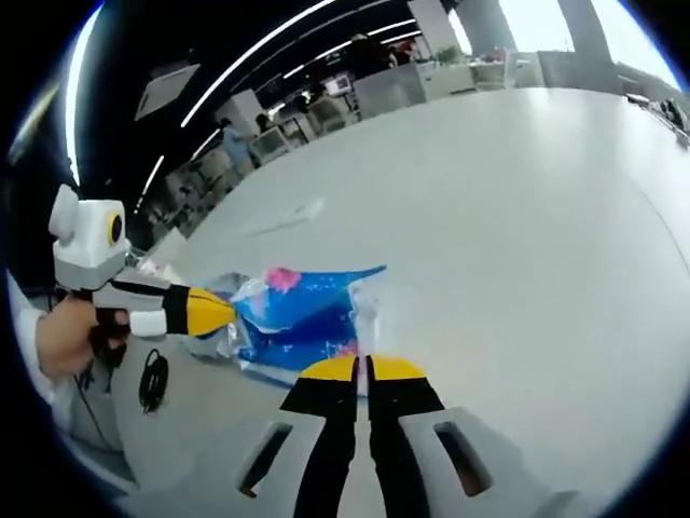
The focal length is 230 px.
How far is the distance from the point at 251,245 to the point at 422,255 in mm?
290

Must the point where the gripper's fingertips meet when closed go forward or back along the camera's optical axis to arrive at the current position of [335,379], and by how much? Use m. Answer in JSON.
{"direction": "back", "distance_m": 0.045}

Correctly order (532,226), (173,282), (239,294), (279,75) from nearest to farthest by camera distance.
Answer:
(532,226)
(239,294)
(173,282)
(279,75)

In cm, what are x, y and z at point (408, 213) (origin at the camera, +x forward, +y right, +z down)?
(23.4, 5.4, -4.2)

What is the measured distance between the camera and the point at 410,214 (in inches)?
9.08

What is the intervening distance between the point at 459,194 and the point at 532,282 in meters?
0.127

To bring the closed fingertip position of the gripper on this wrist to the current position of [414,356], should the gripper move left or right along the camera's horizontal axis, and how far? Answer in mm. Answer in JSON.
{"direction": "right", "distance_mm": 25}

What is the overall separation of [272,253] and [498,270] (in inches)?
10.76

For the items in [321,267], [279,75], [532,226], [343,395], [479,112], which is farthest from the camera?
[279,75]

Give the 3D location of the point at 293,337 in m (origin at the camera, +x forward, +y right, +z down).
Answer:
(0.163, -0.049, 0.065)

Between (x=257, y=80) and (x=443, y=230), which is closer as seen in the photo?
(x=443, y=230)

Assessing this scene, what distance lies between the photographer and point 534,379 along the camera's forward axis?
82mm

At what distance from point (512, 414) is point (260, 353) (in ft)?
0.632

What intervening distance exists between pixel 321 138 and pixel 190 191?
4.930 meters

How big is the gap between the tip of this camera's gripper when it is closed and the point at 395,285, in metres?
0.060

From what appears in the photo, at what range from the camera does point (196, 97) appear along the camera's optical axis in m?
2.964

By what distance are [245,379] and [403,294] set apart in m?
0.160

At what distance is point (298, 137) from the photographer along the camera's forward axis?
298.8cm

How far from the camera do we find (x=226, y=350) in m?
0.173

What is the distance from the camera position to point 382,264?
19.7cm

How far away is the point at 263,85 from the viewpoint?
2.577m

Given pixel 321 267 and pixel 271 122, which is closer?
pixel 321 267

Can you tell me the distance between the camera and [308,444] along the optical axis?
46 millimetres

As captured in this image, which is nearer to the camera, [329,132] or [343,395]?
[343,395]

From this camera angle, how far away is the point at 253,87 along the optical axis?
12.843ft

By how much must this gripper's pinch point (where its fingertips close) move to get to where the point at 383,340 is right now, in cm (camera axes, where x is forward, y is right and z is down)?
(1.8, 0.7, 0.4)

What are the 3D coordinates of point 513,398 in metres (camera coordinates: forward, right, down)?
(0.082, 0.084, 0.078)
